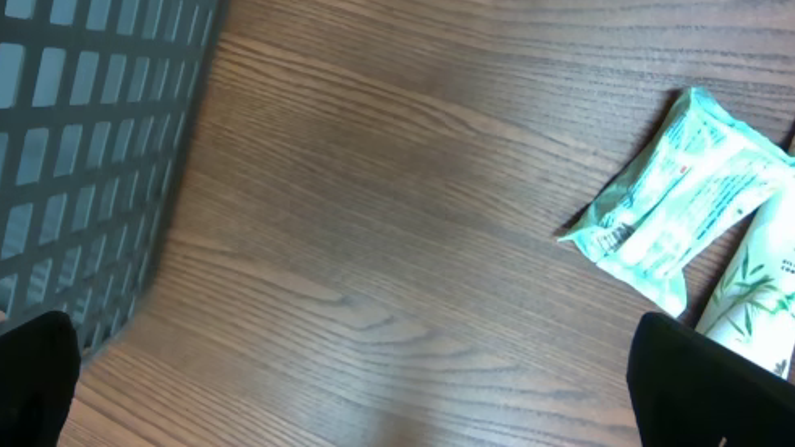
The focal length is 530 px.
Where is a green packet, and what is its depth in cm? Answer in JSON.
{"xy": [709, 169], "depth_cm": 30.5}
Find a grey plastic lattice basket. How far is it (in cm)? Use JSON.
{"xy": [5, 148], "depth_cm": 21.3}
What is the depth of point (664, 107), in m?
0.334
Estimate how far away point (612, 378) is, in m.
0.359
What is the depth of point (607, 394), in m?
0.361
